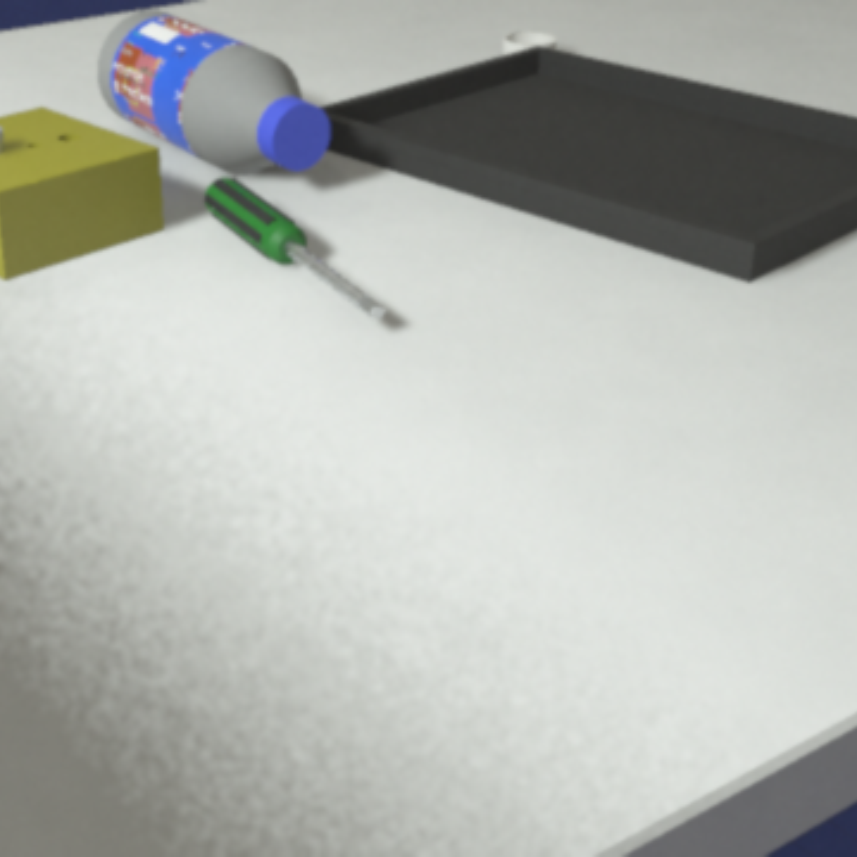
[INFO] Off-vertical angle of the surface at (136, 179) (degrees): 0
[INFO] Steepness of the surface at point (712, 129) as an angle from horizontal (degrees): 1
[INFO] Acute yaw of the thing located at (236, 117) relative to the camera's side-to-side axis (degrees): 53
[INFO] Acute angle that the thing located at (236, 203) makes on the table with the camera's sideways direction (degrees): 60
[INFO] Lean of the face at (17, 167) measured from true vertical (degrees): 90
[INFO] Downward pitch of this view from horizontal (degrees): 28
